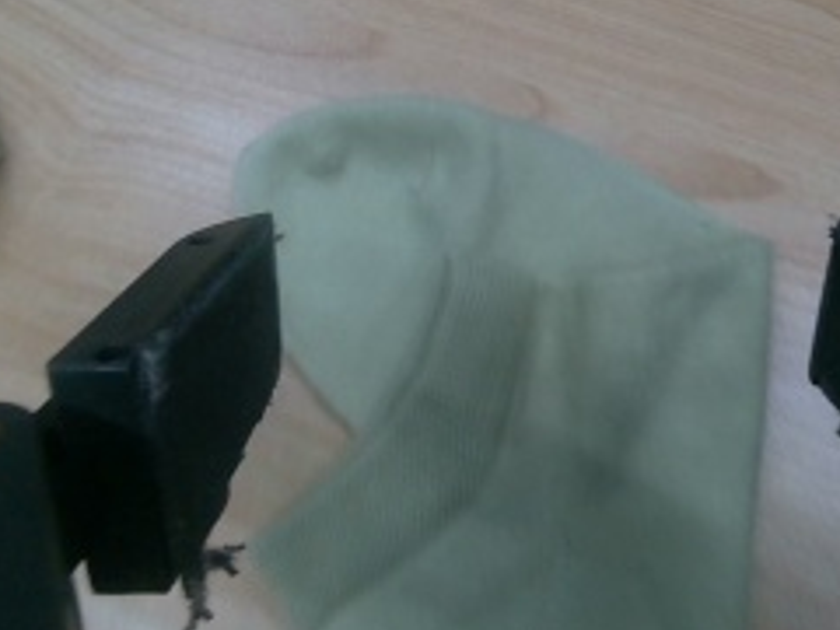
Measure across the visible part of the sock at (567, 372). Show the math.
Real size ≈ 8.6 cm
Edge pixels: (311, 375), (762, 370)
Size in the image = √((762 − 311)² + (375 − 370)²) = 451 px
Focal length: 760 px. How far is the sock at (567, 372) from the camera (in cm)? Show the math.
Depth = focal length × real size ÷ size in the image = 760 × 8.6 ÷ 451 = 14.5 cm
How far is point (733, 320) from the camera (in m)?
0.15
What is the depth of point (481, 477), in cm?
13.7
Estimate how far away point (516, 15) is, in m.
0.18
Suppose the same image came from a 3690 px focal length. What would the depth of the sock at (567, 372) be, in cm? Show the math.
Depth = focal length × real size ÷ size in the image = 3690 × 8.6 ÷ 451 = 70.4 cm
